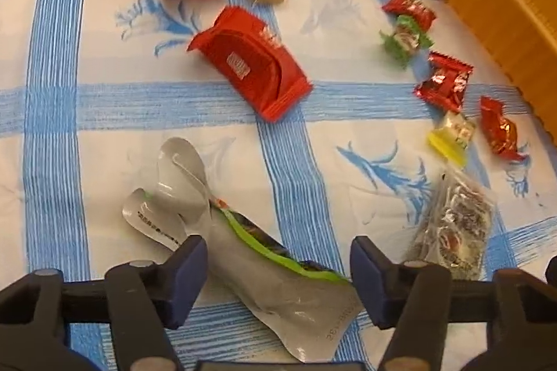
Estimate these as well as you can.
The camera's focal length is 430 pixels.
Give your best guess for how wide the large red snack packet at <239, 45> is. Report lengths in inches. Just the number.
1.3

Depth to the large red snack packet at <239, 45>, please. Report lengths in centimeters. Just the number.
21.3

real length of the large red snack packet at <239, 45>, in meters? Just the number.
0.059

